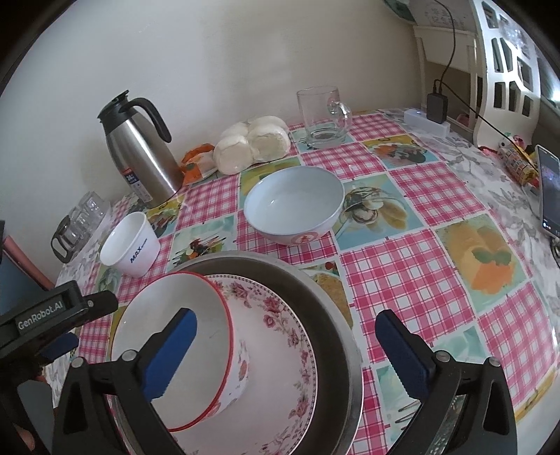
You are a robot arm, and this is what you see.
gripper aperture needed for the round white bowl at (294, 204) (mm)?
112
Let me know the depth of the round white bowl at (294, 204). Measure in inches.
10.1
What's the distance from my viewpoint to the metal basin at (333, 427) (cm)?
9.1
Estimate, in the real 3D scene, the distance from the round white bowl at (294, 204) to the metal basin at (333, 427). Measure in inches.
9.1
